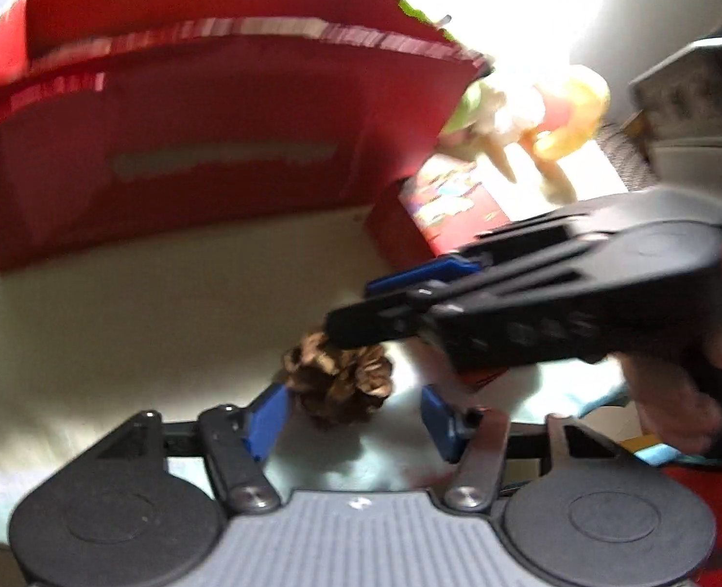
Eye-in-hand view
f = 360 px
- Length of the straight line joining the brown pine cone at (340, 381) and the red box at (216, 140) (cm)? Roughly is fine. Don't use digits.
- thirteen centimetres
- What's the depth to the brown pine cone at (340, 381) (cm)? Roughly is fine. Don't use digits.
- fifteen centimetres
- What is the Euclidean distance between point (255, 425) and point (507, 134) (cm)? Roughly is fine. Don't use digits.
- thirty-five centimetres
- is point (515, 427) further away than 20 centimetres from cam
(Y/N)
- N
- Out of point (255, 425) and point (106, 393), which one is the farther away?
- point (106, 393)
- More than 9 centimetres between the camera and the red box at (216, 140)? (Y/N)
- Y
